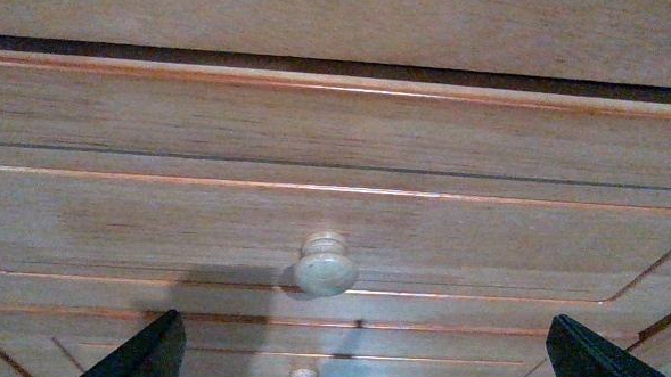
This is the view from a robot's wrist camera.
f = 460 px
Based on this wrist cam shot, is the closed drawer at (132, 218) left of where the TCP is now? Return a boolean.
true

By how much should the gripper move forward to bring its tips level with the closed drawer at (132, 218)? (Unit: mm) Roughly is fine.
61 mm

